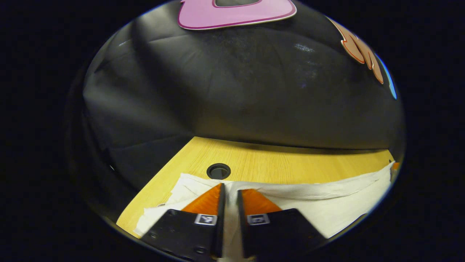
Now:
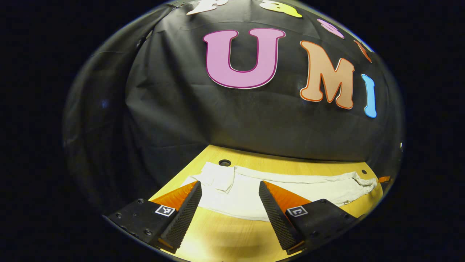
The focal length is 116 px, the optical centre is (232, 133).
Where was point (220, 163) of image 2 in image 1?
[210, 173]
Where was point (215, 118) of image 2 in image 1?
[194, 87]
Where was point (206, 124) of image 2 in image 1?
[180, 100]
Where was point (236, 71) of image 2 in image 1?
[225, 7]
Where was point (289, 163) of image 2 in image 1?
[328, 160]
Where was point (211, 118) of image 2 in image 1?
[187, 88]
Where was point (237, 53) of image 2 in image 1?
out of view
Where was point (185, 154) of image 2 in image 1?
[158, 155]
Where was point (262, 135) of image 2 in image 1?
[288, 113]
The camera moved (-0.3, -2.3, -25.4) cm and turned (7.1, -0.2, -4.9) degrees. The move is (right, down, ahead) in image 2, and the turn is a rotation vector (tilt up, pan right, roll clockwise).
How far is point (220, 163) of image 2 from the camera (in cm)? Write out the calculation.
In image 1: (210, 173)
Lens distortion: too large to triangulate
Estimated depth ≈ 47.3 cm
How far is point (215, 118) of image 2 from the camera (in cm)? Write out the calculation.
In image 1: (194, 87)
Lens distortion: too large to triangulate
Estimated depth ≈ 50.0 cm
